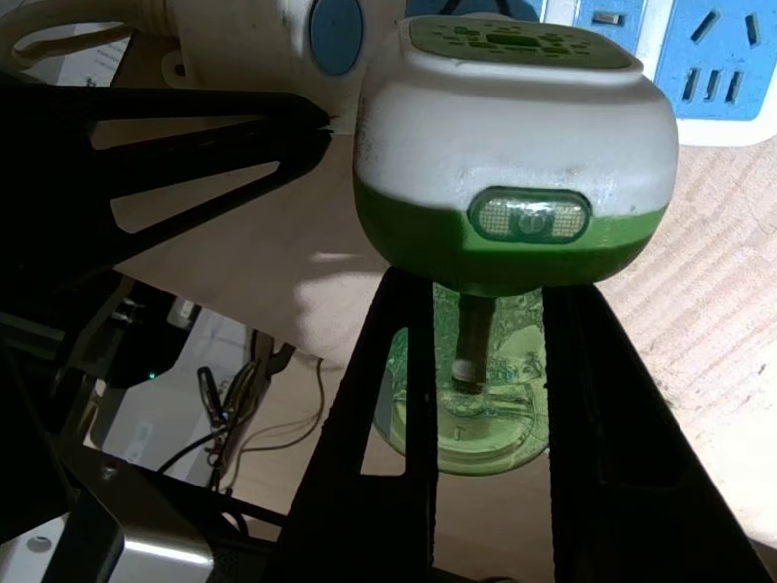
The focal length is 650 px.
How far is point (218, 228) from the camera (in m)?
0.207
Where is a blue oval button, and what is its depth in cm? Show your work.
Location: (337, 12)
Edge pixels: (309, 28), (362, 28)
Span in the image = 362 - 309 = 53 px
Actual span ≈ 1.3 cm
Depth = focal length × actual span / span in the image = 650 × 1.3 / 53 = 15.9 cm
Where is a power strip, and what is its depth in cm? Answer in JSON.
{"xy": [722, 12], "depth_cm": 16.7}
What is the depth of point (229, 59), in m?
0.160
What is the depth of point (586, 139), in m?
0.086
